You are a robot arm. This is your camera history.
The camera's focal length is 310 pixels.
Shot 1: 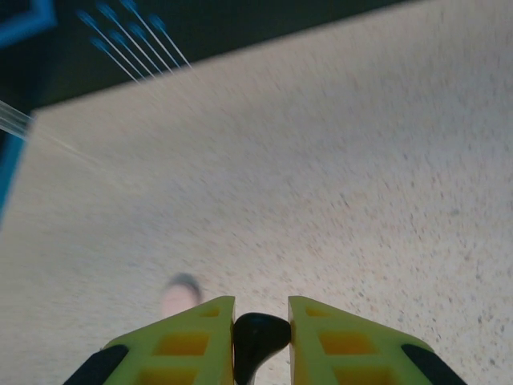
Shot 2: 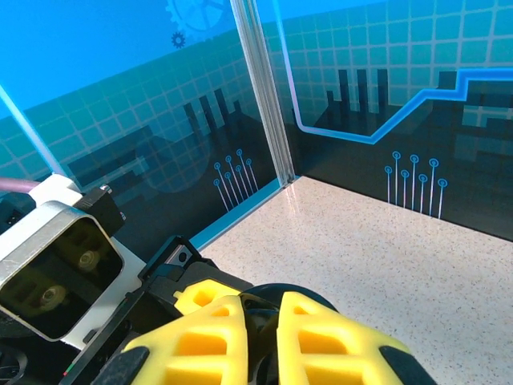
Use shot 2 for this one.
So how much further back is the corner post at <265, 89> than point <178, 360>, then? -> about 74 cm
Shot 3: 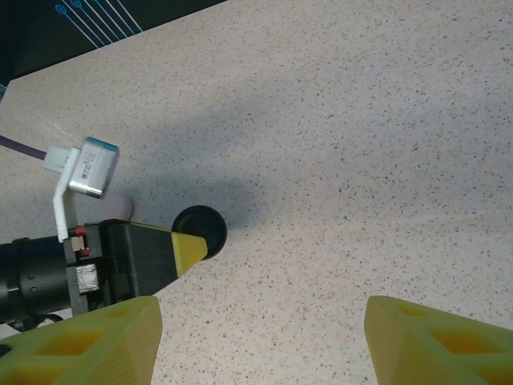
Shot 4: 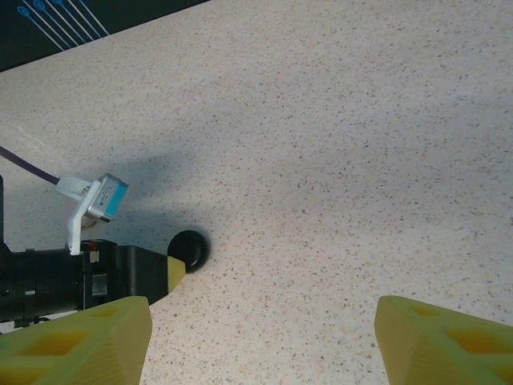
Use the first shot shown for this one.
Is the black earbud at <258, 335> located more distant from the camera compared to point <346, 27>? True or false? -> false
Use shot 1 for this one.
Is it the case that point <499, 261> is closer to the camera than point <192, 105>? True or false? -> true
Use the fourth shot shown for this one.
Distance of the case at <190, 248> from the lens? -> about 35 cm
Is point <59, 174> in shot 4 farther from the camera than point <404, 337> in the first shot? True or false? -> true
